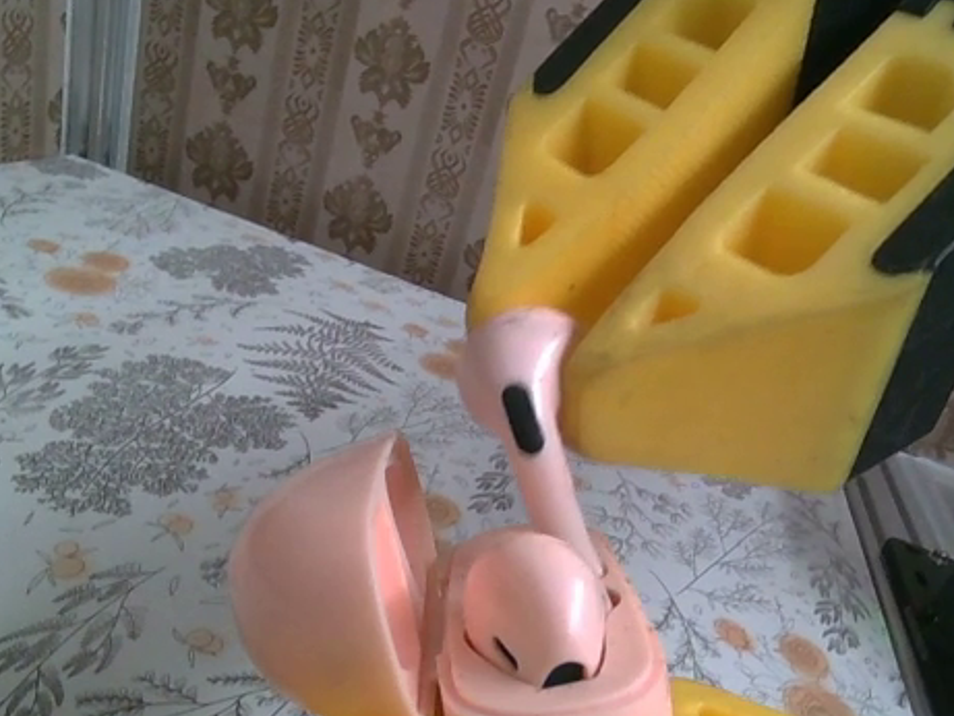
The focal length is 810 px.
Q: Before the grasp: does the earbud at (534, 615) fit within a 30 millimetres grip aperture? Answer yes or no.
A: yes
